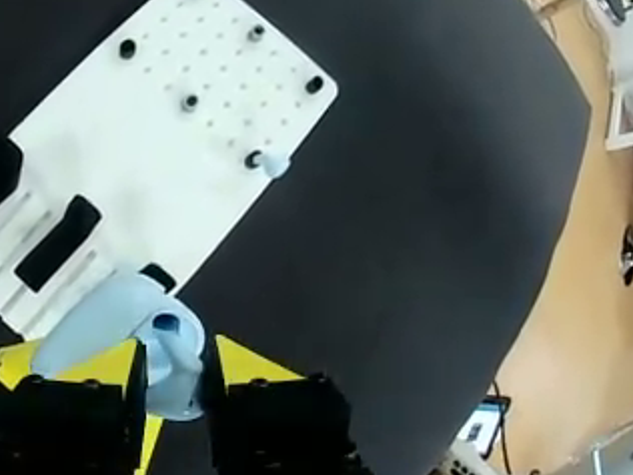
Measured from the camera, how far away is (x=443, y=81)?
395 millimetres

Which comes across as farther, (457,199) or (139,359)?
(457,199)

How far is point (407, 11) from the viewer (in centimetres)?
38.1

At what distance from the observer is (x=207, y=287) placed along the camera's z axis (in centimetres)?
28.8

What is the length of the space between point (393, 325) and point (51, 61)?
0.346m

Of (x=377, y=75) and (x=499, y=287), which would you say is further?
(x=499, y=287)

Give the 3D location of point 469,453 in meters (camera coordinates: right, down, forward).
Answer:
(0.235, 0.299, 0.514)

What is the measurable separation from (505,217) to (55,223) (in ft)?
1.390

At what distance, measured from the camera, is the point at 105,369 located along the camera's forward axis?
85 mm

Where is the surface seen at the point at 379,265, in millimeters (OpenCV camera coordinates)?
(53, 24, 353)

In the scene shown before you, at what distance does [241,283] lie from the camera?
30.0 centimetres

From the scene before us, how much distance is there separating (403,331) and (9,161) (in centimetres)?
33.2

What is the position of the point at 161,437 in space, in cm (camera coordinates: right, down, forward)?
(-10.3, 15.1, 27.3)

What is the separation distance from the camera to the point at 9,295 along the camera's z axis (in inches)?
8.70

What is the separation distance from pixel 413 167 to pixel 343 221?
0.291ft

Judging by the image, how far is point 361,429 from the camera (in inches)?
13.80

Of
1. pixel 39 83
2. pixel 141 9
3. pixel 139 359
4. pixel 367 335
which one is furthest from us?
pixel 367 335

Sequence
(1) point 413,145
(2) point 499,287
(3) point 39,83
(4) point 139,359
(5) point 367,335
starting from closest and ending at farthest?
(4) point 139,359 → (3) point 39,83 → (5) point 367,335 → (1) point 413,145 → (2) point 499,287

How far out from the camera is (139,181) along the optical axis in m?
0.261

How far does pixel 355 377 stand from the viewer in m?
0.345

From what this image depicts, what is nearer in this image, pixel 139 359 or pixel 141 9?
pixel 139 359

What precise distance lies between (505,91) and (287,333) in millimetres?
364

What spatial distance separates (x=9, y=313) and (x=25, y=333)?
17 millimetres
